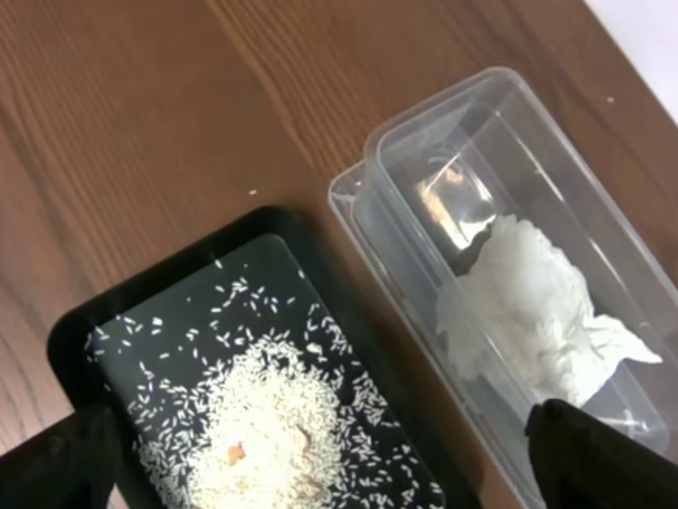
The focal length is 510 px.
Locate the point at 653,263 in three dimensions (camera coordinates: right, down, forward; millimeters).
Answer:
(211, 6, 345)

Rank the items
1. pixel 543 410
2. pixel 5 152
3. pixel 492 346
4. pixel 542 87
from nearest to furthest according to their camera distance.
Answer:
1. pixel 543 410
2. pixel 492 346
3. pixel 5 152
4. pixel 542 87

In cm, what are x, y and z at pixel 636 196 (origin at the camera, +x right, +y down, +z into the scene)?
(27.9, -5.5, 48.1)

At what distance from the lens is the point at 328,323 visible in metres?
0.383

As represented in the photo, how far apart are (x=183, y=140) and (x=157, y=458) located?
0.775 ft

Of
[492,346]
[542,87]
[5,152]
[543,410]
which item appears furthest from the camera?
[542,87]

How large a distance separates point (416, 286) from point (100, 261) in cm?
23.3

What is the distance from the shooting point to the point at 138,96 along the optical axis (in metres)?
0.396

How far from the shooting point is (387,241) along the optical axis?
1.274 feet

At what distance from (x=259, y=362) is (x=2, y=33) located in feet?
1.080

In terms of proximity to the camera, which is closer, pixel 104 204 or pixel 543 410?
pixel 543 410

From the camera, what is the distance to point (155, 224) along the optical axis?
1.229 ft

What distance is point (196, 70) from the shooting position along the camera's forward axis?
412 mm

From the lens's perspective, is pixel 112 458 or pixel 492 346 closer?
pixel 112 458

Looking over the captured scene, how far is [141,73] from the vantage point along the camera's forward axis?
1.318 feet

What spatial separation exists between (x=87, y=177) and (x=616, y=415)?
45.8cm

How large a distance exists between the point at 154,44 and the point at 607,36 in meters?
0.445

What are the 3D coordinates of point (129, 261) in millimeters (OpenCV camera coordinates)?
(-154, 5, 364)

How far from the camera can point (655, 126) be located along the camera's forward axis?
507 millimetres

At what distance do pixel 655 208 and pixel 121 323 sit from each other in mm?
478

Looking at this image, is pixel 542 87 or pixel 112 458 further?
pixel 542 87

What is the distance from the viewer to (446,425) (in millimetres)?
384

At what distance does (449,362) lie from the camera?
0.385m
